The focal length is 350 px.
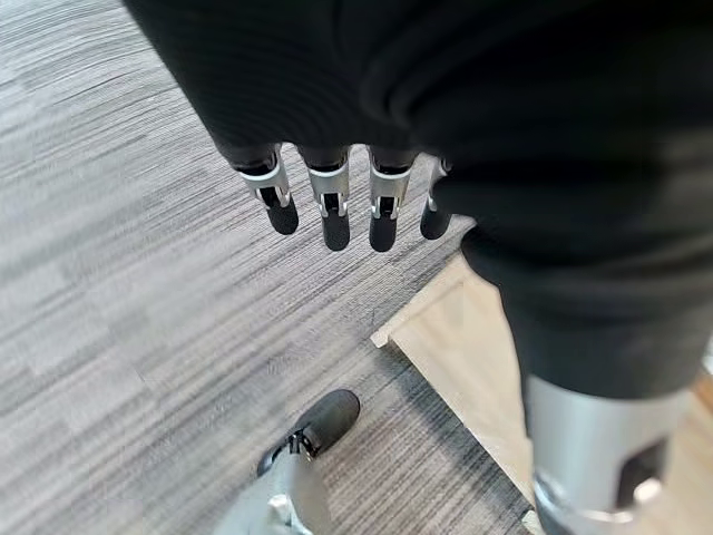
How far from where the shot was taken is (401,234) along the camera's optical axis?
682 mm

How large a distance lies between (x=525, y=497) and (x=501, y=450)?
0.15 metres

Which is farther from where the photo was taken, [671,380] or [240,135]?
[240,135]

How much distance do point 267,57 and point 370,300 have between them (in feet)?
1.88

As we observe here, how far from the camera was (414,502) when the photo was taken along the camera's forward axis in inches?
21.39

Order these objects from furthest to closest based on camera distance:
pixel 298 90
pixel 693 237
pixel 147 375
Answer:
pixel 147 375, pixel 298 90, pixel 693 237

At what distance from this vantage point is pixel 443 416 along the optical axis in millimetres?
586

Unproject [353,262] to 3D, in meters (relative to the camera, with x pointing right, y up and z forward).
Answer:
(-0.019, 0.049, 0.646)

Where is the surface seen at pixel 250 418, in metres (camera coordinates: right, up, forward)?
(-0.180, -0.206, 0.551)

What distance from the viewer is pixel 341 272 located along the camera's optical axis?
637 mm

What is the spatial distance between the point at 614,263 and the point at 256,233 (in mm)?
642

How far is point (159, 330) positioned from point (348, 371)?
318 mm

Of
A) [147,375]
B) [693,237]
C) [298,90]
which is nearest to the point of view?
[693,237]

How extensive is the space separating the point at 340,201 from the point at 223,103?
10.1 centimetres

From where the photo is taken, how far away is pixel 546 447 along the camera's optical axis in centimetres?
7.5

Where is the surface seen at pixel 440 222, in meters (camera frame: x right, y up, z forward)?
(0.035, 0.030, 0.158)

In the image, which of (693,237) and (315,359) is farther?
(315,359)

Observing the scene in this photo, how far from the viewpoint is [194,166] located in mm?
669

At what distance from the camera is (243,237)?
63.4 centimetres

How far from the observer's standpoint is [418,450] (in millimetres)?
565

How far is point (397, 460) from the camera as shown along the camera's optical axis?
556mm

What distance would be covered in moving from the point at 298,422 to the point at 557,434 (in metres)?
0.53
